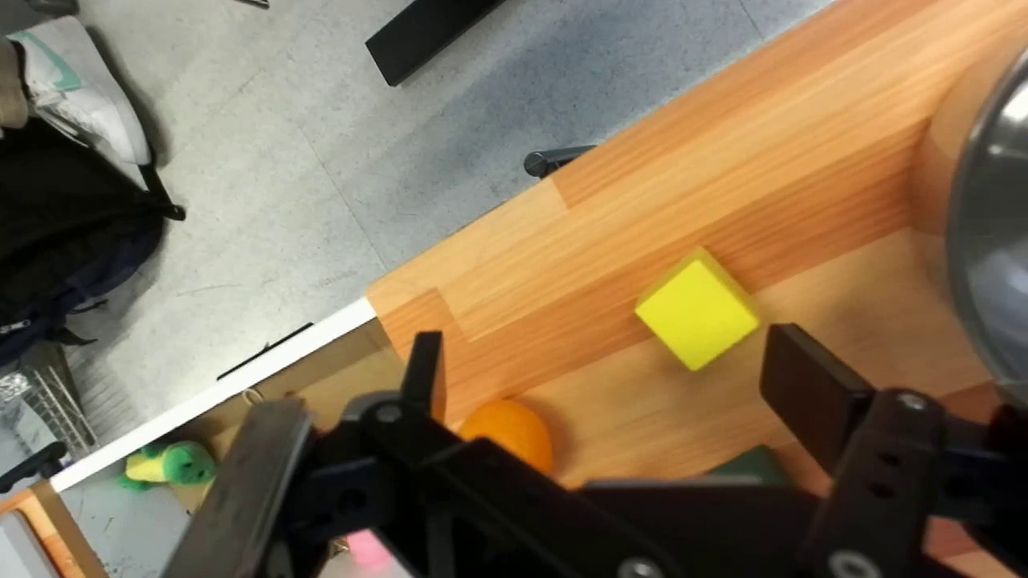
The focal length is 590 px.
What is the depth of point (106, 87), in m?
1.009
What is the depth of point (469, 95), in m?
0.805
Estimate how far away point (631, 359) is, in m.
0.234
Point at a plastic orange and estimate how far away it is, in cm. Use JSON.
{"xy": [514, 430], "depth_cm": 23.6}
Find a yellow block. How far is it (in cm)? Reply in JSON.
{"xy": [698, 313], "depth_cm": 19.5}
